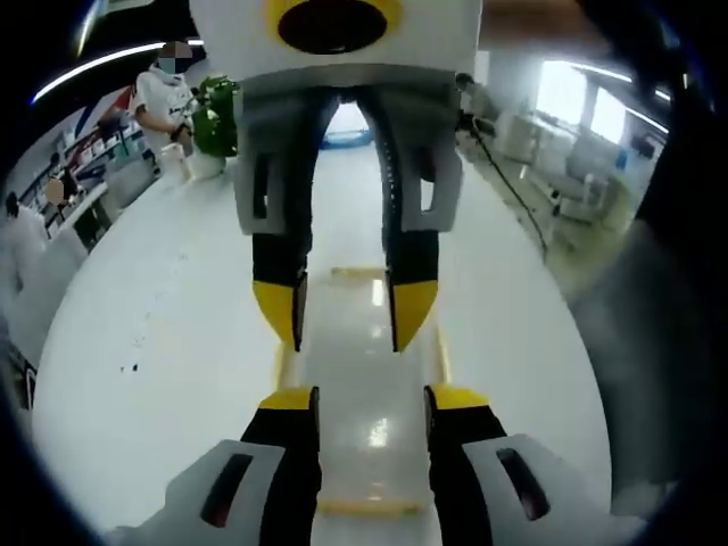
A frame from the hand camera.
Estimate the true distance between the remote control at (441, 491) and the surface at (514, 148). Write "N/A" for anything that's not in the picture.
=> N/A
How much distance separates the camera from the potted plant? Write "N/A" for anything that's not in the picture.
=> about 36.8 cm
